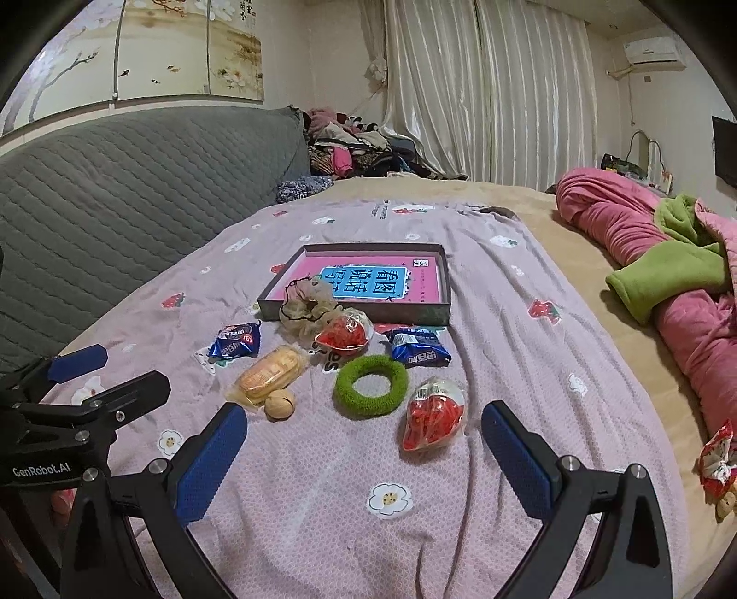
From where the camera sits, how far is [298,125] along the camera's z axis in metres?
1.559

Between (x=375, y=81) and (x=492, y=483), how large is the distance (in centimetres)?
305.9

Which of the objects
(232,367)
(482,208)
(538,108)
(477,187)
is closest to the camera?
(232,367)

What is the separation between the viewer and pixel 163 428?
25.3 centimetres

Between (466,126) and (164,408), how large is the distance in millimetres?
2907

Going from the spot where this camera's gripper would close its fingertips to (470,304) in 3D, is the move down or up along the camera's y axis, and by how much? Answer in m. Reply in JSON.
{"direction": "up", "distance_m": 0.063}

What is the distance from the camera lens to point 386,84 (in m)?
1.991

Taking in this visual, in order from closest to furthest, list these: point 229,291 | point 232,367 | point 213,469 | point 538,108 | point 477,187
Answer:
point 213,469 < point 232,367 < point 229,291 < point 477,187 < point 538,108

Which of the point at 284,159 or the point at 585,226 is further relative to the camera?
the point at 284,159

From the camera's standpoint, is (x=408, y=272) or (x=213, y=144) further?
(x=213, y=144)

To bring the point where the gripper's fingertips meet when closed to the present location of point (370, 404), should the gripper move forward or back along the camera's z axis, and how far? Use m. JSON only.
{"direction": "forward", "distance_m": 0.133}

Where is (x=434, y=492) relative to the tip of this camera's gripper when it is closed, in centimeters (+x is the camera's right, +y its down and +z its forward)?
(5.5, 10.2, 6.7)

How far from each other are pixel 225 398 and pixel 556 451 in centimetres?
35.8

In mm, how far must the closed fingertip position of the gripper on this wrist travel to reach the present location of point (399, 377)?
165

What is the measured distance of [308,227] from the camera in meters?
0.781

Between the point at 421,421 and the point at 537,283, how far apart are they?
399 millimetres

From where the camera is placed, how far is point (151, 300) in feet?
1.652

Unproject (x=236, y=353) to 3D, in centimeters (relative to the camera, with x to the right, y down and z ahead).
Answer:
(-17.7, 4.3, 36.0)

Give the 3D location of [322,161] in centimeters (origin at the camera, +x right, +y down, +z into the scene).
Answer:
(-29.7, -109.8, 170.7)

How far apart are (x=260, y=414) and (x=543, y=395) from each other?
1.013 feet

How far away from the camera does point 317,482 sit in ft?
0.687

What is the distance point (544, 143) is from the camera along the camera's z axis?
197.1 centimetres

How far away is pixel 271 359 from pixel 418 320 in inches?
8.37

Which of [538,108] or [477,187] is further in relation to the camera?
[538,108]

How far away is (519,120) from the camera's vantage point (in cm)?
189.6

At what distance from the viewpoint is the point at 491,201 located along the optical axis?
1035mm

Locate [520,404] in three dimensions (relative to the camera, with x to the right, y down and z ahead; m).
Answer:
(0.161, 0.086, 0.253)
